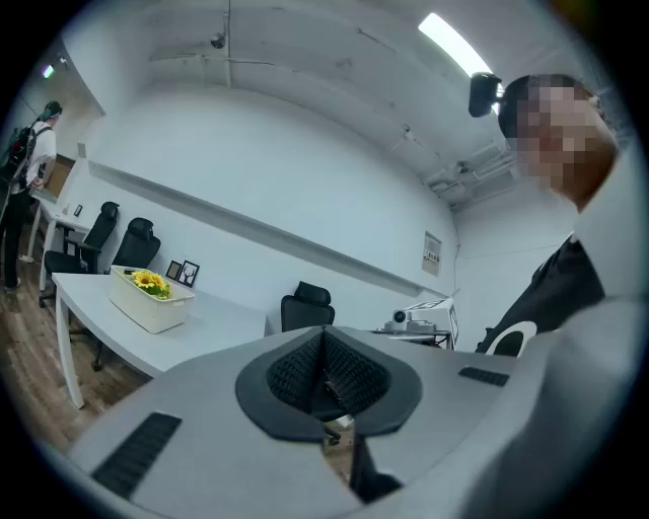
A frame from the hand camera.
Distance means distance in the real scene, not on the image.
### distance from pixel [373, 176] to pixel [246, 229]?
1.43 m

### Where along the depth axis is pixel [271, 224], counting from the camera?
1.16 m

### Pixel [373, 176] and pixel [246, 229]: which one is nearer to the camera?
pixel [246, 229]

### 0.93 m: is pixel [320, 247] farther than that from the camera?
yes

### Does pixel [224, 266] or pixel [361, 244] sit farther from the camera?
pixel [361, 244]

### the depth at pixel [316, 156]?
1.37 m

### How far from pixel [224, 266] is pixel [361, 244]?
1.21 m

